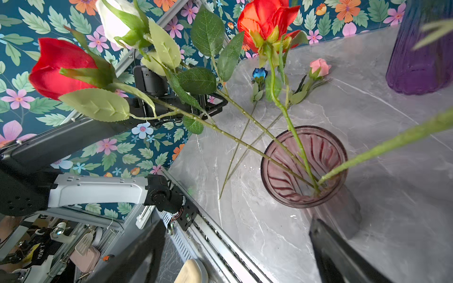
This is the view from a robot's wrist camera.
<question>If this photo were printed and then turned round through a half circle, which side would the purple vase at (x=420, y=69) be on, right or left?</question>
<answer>Left</answer>
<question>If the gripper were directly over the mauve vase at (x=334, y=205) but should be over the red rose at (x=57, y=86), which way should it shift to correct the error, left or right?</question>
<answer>Left</answer>
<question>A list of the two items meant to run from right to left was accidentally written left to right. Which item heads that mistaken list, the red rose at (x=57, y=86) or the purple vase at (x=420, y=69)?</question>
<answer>The red rose</answer>
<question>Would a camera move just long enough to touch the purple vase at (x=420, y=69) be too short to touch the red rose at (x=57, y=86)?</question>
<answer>No</answer>
